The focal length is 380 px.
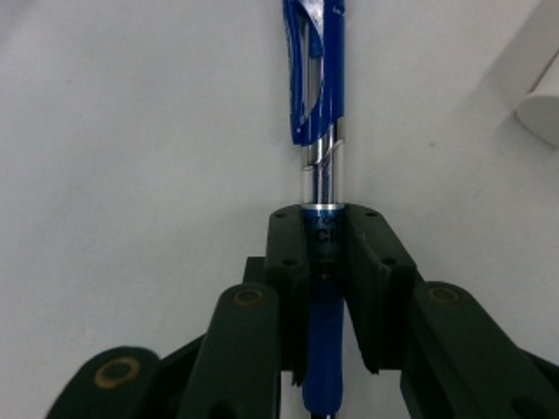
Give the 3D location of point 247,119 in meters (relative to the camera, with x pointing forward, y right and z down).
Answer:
(0.107, -0.009, -0.025)

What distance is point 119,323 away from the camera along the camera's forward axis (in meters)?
0.11

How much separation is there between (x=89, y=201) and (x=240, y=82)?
56mm

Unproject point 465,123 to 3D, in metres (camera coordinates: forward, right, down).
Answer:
(0.104, 0.052, -0.024)

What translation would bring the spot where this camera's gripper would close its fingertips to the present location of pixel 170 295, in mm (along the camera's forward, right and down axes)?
(1, -46, 19)

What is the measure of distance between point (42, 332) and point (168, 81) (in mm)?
85

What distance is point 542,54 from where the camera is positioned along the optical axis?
10.1cm

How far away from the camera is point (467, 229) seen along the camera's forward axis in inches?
4.20

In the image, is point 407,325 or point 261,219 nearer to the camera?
point 407,325

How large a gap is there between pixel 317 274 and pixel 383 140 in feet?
0.14

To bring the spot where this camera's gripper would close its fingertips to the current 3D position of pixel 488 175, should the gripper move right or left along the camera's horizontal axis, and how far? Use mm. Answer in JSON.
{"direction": "right", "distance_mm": 45}

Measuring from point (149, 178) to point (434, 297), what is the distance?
0.271 ft

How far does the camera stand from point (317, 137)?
0.09 metres

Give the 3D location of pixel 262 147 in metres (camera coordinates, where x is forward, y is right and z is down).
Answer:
(0.107, -0.005, -0.018)

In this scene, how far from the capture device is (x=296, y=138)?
0.09 m

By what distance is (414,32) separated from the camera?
0.10 m

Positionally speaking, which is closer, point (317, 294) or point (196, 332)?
point (317, 294)

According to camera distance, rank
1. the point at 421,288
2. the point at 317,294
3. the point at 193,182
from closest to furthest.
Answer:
the point at 421,288 < the point at 317,294 < the point at 193,182

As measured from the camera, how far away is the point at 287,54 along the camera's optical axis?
0.10 m

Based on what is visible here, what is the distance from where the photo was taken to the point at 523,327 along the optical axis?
0.11 meters

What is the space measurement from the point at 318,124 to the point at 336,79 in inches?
0.44

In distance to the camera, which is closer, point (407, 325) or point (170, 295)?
point (407, 325)

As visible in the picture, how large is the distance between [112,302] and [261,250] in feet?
0.16

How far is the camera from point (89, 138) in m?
0.11

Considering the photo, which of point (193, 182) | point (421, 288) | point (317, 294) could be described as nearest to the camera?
point (421, 288)

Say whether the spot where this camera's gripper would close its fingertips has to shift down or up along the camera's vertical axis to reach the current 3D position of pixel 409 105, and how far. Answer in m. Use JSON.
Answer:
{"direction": "up", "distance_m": 0.035}

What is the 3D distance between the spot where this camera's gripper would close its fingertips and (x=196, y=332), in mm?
49
